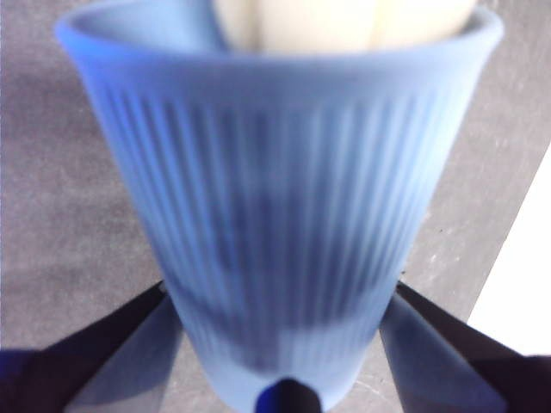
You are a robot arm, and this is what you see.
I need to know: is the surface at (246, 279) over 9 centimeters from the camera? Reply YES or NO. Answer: NO.
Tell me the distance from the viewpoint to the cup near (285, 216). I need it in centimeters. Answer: 6.1
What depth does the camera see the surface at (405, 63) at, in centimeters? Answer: 5.1
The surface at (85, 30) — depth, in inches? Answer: 2.9
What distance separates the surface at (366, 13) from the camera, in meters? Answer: 0.098
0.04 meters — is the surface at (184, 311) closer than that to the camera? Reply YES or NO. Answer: NO.
